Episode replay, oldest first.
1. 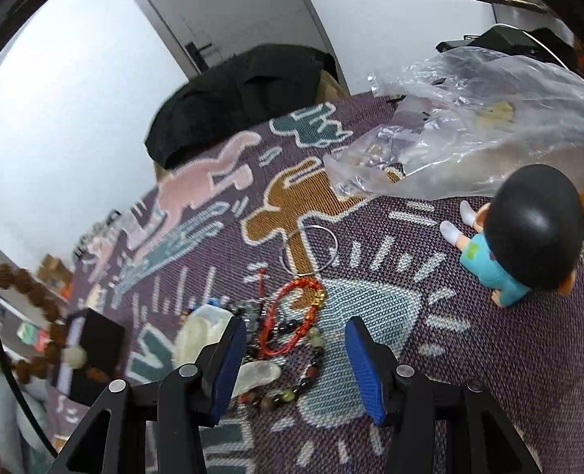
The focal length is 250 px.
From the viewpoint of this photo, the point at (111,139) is 127.0 cm away.
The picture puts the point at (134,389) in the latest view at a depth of 6.1 cm.
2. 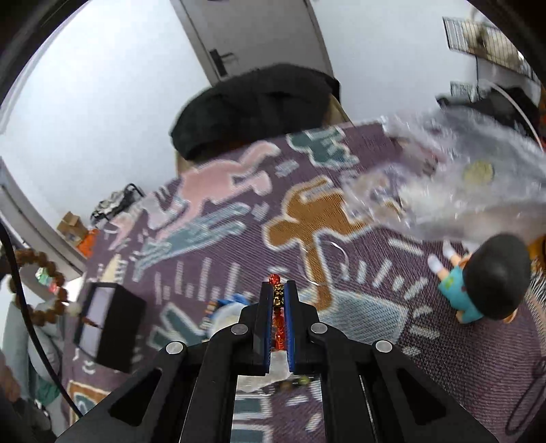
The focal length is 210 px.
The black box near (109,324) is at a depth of 18.3 cm.
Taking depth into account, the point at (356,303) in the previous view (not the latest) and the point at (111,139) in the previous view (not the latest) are 183.6 cm apart.
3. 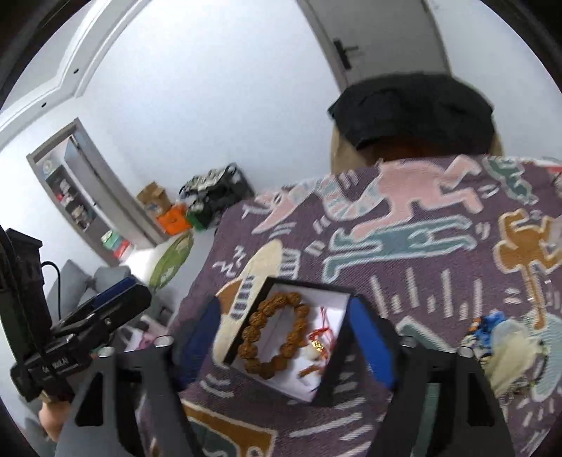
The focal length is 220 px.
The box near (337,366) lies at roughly 17.1 cm from the camera.
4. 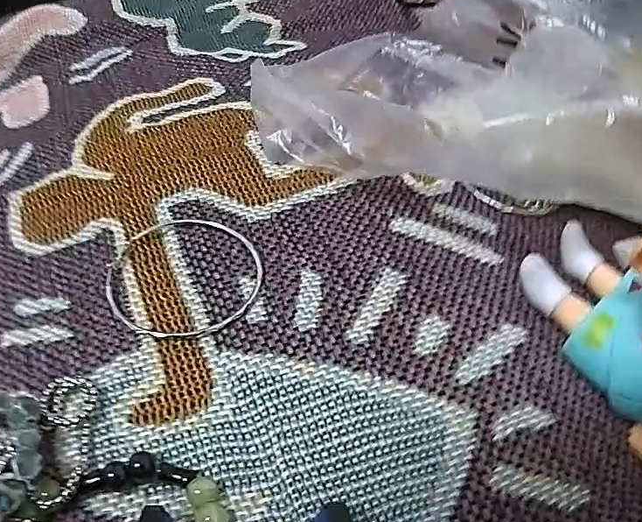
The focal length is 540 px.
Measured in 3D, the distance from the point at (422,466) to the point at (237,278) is 8.2 cm.
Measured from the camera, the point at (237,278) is 17.1 cm away.
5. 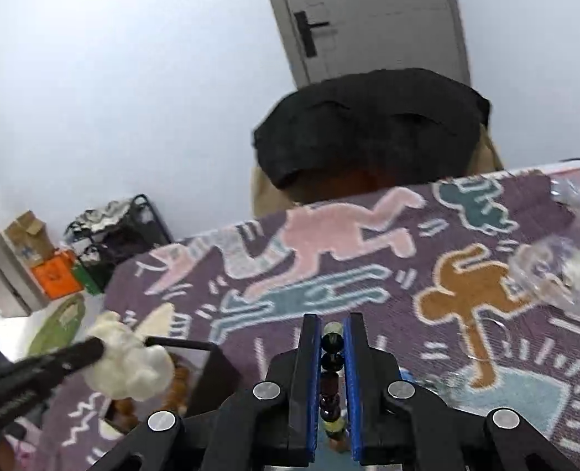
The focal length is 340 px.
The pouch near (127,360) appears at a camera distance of 23.9 cm.
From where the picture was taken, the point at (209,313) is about 44.4 cm away.
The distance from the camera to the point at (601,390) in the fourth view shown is 14.3 cm.
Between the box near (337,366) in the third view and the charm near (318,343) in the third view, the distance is 4.7 cm.
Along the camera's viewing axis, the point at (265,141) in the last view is 69.0 cm out.
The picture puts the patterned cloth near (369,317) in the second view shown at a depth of 16.3 cm.
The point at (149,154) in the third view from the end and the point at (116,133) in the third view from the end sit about 54.0 cm from each other.
